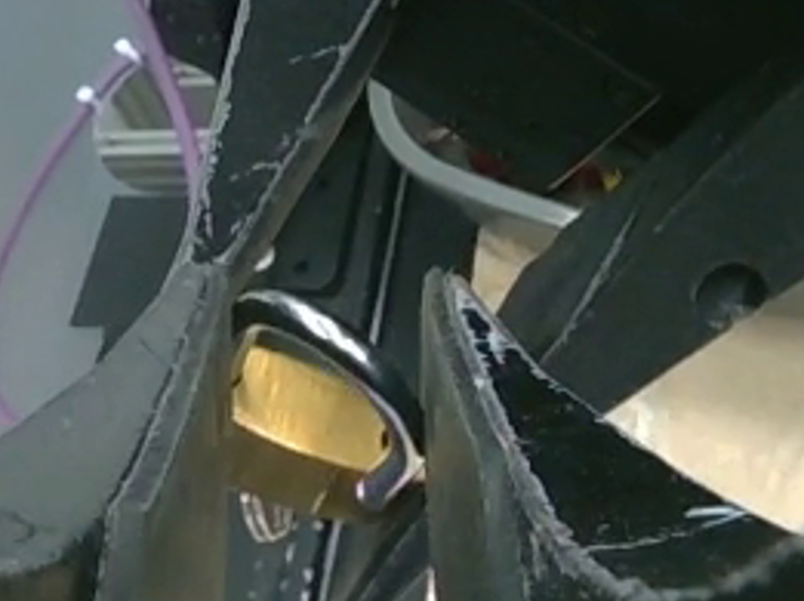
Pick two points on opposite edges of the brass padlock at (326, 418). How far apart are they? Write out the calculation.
Physical span ≈ 2.9 cm
Edge pixels: (322, 516), (331, 319)
Apparent span = √((331 − 322)² + (516 − 319)²) = 197 px
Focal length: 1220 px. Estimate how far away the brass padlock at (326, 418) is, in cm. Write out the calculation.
Distance from the camera = focal length × physical span ÷ apparent span = 1220 × 2.9 ÷ 197 = 18.0 cm
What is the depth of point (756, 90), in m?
0.140
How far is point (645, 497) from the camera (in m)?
0.080
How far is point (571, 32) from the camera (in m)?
0.166
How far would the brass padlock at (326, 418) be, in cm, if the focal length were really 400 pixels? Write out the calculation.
Distance from the camera = focal length × physical span ÷ apparent span = 400 × 2.9 ÷ 197 = 5.9 cm
